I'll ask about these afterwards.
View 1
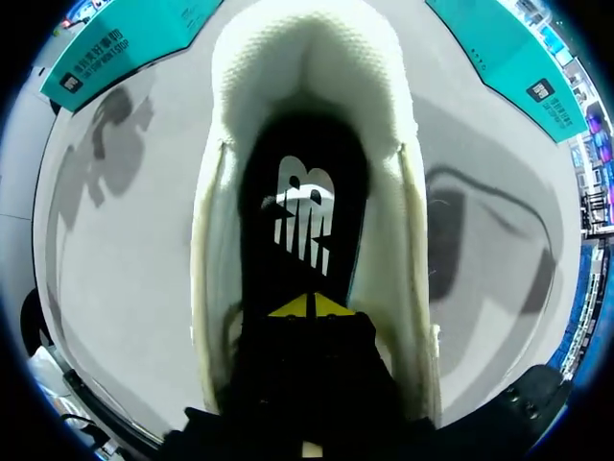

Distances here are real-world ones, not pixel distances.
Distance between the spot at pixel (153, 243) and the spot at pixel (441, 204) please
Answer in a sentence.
The vector from the spot at pixel (153, 243) to the spot at pixel (441, 204) has a length of 9.7 inches.
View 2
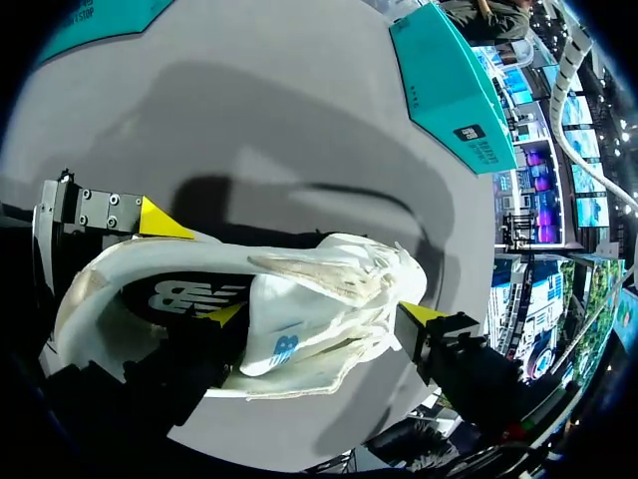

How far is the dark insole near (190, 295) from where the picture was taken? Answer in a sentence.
The range from the camera to the dark insole near (190, 295) is 3.9 inches.
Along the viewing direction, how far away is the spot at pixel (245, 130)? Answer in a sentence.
Looking through the camera, the spot at pixel (245, 130) is about 6.4 inches away.
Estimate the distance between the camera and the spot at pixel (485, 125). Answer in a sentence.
The scene depth at the spot at pixel (485, 125) is 9.8 inches.
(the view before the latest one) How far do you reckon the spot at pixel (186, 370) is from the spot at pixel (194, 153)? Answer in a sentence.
The spot at pixel (186, 370) and the spot at pixel (194, 153) sit about 7.8 inches from each other.
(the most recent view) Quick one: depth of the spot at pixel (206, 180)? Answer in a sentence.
The spot at pixel (206, 180) has a depth from the camera of 5.8 inches.
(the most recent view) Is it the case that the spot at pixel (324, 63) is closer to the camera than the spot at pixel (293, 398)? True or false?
False
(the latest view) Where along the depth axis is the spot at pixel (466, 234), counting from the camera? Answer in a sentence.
The camera sees the spot at pixel (466, 234) at a depth of 16.2 inches.
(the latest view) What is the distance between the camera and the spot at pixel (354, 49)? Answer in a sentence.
The range from the camera to the spot at pixel (354, 49) is 9.4 inches.
